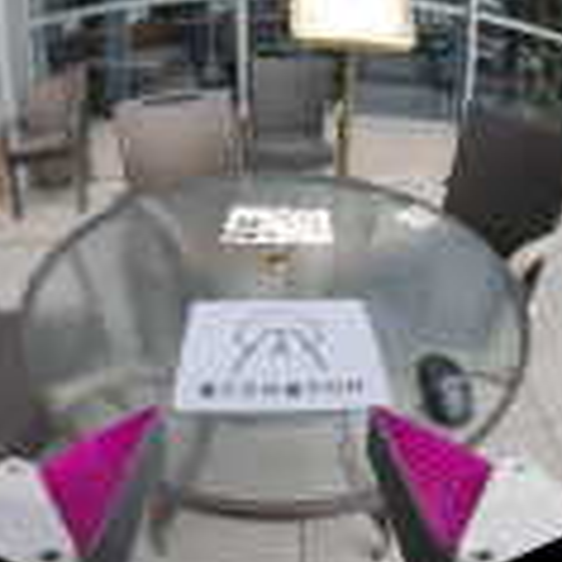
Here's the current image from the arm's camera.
**Based on this photo, what's the distance between the small white card located at (278, 226) and the surface at (535, 340)? Don't guess: give "can't see it" if it isn't shown.**
1.49 meters

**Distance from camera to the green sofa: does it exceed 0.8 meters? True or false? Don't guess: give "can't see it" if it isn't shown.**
can't see it

**depth of the small dark mouse
Don't guess: give "can't see it" if it isn't shown.**
0.46 meters

**What's the z-distance of the stand from the camera? Don't guess: give "can't see it" if it isn't shown.**
1.19 meters

